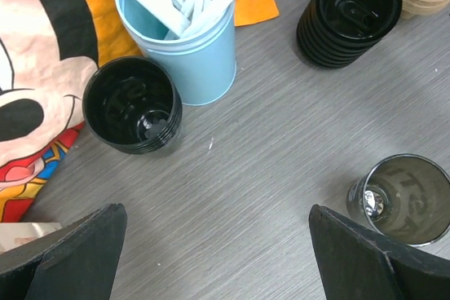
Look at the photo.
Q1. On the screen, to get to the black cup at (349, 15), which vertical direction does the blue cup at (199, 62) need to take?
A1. up

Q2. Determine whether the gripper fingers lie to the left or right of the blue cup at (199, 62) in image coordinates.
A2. right

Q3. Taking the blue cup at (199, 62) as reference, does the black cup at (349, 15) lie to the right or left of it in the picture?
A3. right

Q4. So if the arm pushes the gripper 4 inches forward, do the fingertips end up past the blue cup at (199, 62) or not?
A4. no

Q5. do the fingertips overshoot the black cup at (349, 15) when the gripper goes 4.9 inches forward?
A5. no

